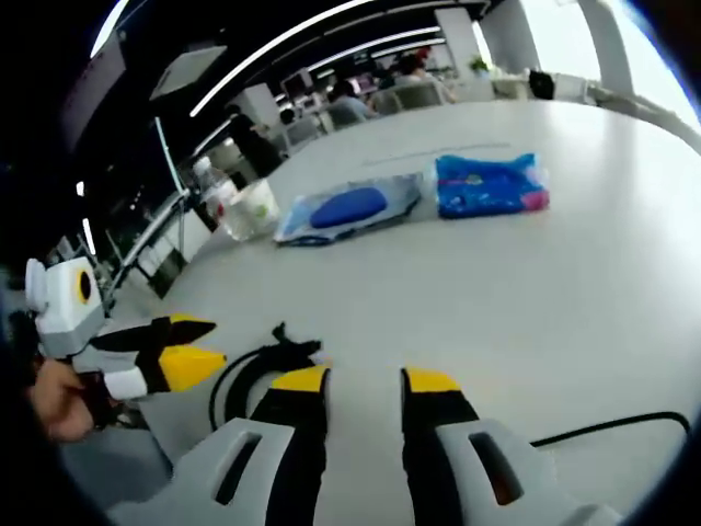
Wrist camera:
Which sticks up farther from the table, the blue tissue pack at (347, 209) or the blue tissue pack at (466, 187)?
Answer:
The blue tissue pack at (466, 187).
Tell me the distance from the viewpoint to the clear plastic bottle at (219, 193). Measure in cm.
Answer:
33.1cm.
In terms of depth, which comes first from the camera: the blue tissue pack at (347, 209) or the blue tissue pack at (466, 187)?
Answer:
The blue tissue pack at (466, 187).
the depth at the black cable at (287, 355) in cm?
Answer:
17.2cm.
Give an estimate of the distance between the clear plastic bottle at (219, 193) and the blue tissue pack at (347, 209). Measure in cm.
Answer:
23.7cm.
